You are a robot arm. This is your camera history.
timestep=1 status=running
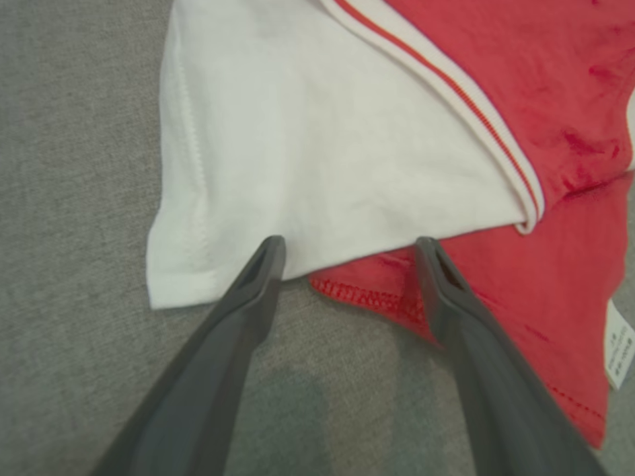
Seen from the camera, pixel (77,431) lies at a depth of 91 millimetres.
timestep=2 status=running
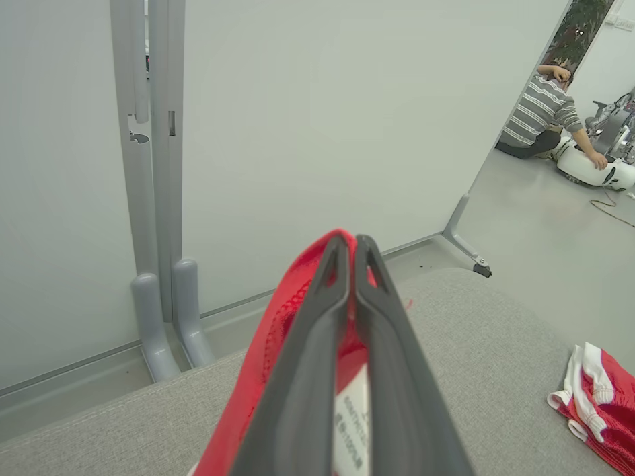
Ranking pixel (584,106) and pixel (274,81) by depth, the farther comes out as pixel (584,106).
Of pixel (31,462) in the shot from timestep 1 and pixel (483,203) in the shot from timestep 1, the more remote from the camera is pixel (483,203) in the shot from timestep 1.
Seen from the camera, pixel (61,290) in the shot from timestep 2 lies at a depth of 461 millimetres.
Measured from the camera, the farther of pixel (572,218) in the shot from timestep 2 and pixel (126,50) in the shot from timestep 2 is pixel (572,218) in the shot from timestep 2.
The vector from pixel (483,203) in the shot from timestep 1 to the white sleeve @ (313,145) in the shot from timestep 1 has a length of 69 millimetres.
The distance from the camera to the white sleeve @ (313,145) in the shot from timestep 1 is 124 millimetres.
